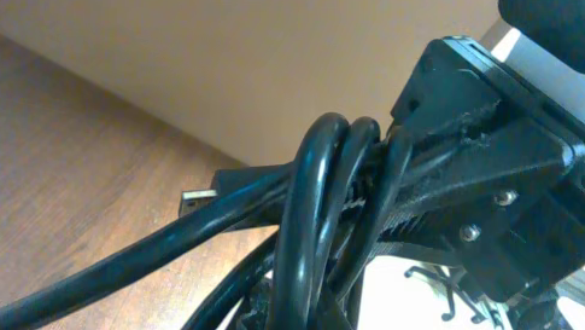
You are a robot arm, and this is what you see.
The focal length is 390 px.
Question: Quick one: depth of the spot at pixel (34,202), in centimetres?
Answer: The estimated depth of the spot at pixel (34,202) from the camera is 50.8 cm.

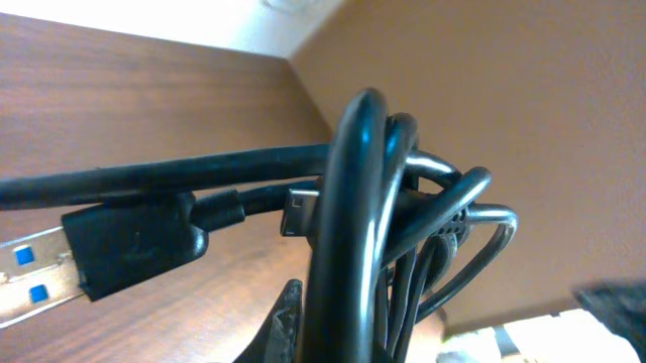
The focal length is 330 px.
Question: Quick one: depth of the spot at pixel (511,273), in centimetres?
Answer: The estimated depth of the spot at pixel (511,273) from the camera is 73.8 cm.

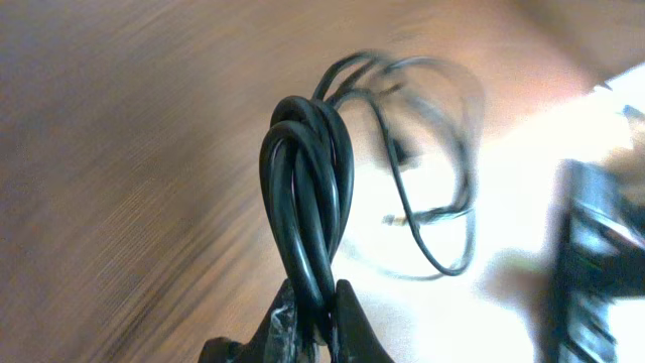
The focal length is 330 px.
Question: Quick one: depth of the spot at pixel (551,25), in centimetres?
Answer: The estimated depth of the spot at pixel (551,25) from the camera is 56.9 cm.

